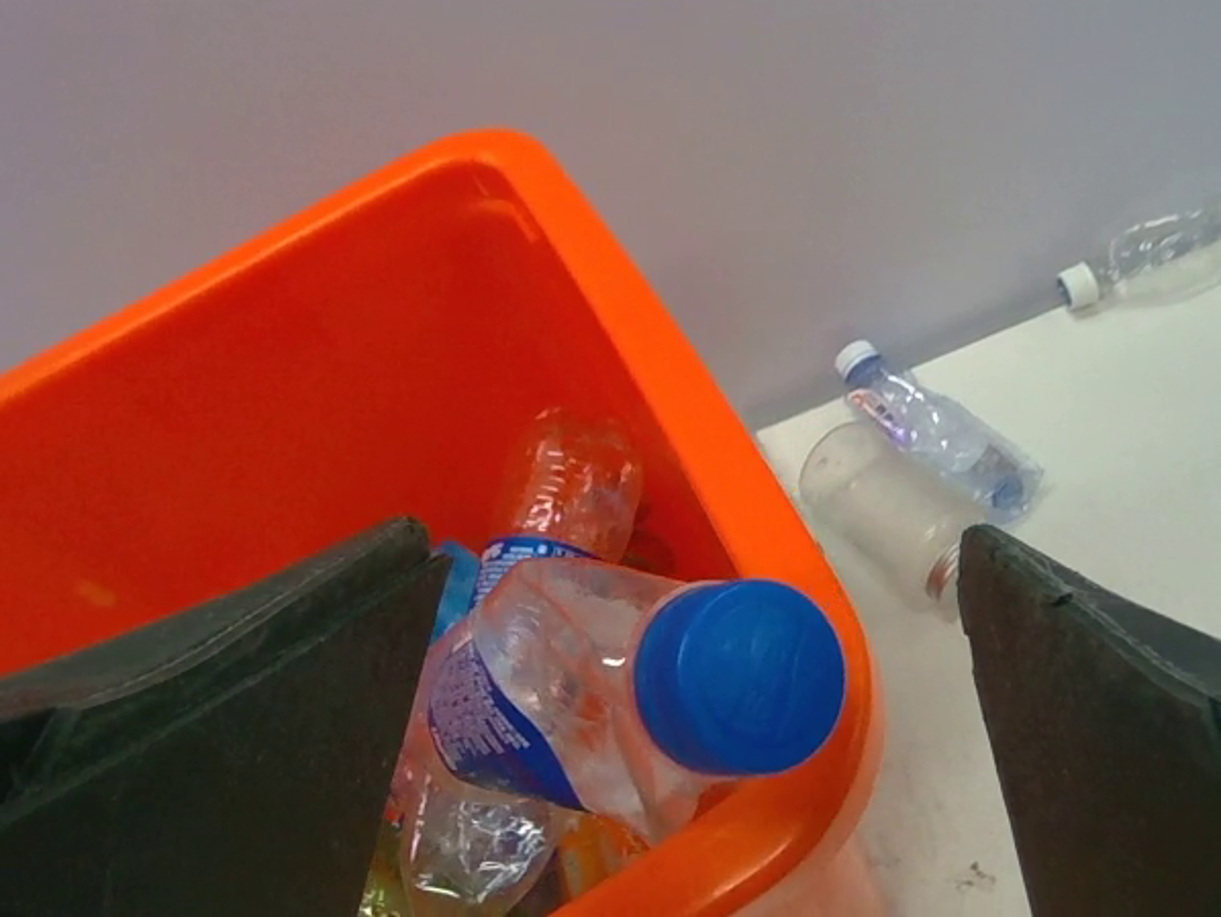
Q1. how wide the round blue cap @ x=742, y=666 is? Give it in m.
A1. 0.033 metres

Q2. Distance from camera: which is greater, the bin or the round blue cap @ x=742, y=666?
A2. the bin

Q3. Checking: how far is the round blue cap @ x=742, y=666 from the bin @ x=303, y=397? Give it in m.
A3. 0.305 metres

